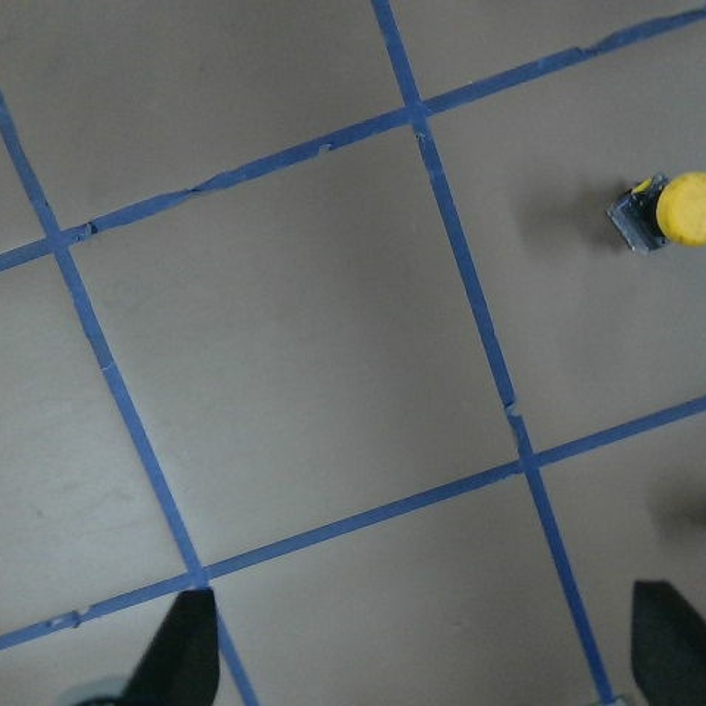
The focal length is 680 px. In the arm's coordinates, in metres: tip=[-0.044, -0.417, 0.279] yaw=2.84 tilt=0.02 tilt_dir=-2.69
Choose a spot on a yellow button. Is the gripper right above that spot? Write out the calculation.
Yellow button: pixel (694, 205)
Spot straight below the gripper: (383, 397)
Offset right in the picture ≈ 0.159 m
Offset up in the picture ≈ 0.110 m
Picture right, in the arm's axes = (cos(yaw), sin(yaw)) = (cos(2.84), sin(2.84)) = (-0.955, 0.297)
Picture up, in the arm's axes = (-sin(yaw), cos(yaw)) = (-0.297, -0.955)
Move = offset right * picture right + offset up * picture up = 0.159 * (-0.955, 0.297) + 0.110 * (-0.297, -0.955) = (-0.185, -0.058) m
New position = tip + move = (-0.044, -0.417) + (-0.185, -0.058) = (-0.229, -0.475) m
Length of the move = sqrt((-0.185)^2 + (-0.058)^2) = 0.194 m
Lined up (within 0.02 m)? 0.194 >= 0.02, so no
